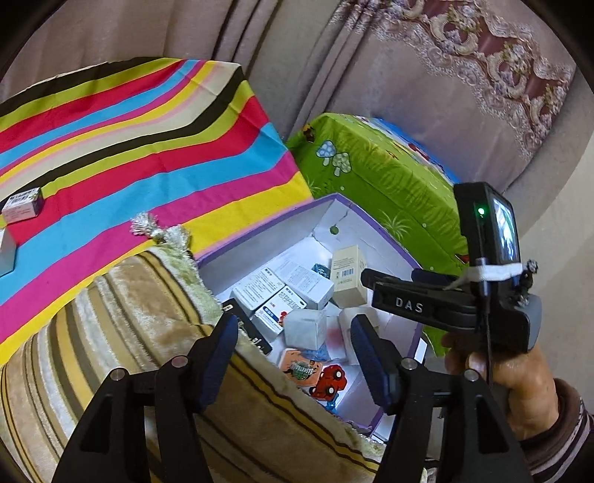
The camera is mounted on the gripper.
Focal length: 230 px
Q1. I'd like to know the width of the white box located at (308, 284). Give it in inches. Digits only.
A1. 1.6

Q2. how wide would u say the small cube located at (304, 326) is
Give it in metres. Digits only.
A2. 0.054

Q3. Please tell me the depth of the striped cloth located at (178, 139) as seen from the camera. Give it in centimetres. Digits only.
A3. 34.5

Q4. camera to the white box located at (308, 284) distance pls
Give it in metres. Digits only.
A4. 0.316

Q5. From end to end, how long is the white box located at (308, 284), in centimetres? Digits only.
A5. 8.7

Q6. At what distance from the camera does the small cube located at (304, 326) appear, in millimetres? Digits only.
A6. 277

